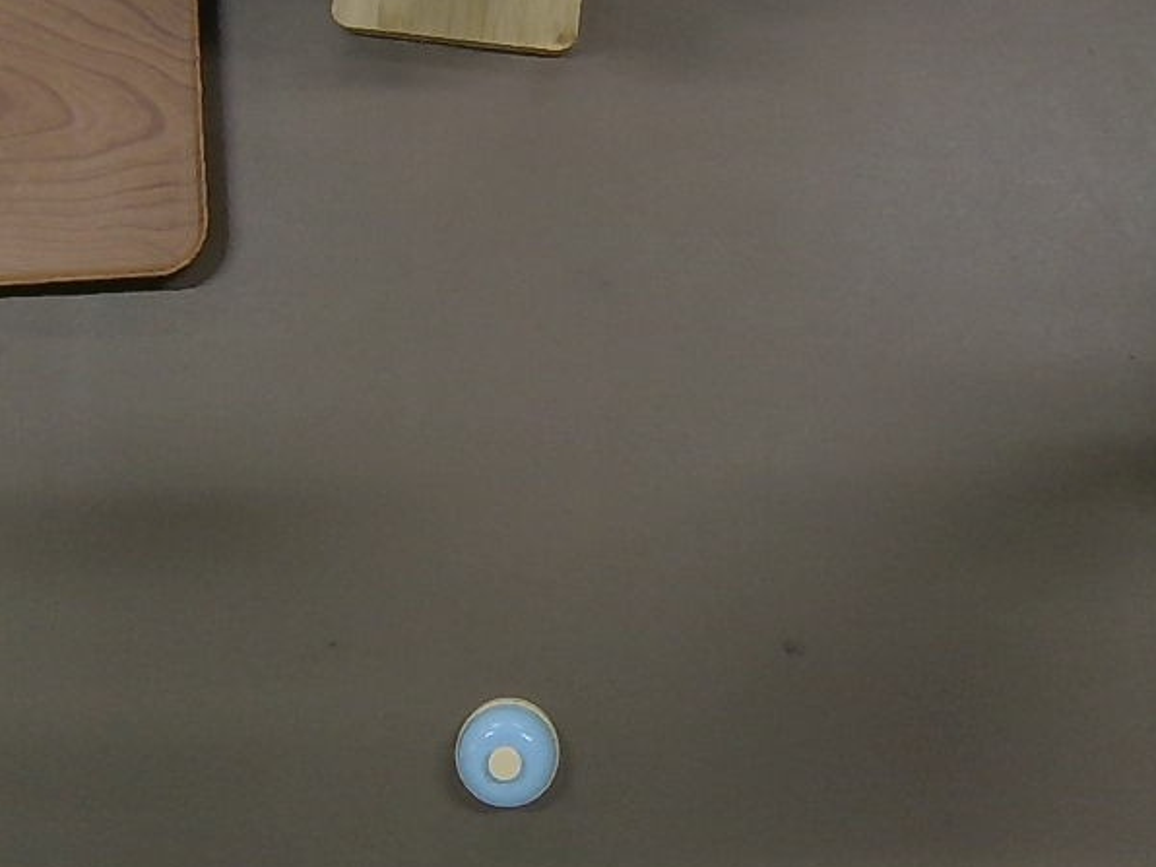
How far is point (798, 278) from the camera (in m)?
0.85
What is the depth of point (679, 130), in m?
0.87
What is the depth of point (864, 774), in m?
0.83
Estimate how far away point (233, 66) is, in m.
0.87
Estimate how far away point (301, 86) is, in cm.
87.4
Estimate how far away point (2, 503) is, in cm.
84.1
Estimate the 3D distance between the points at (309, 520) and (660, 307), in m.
0.26
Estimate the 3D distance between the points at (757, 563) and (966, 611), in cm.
13.6
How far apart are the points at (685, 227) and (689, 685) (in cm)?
29.1
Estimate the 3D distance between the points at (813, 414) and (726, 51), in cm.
24.5
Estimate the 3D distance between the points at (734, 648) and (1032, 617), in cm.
19.1
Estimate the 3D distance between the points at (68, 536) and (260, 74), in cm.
32.2
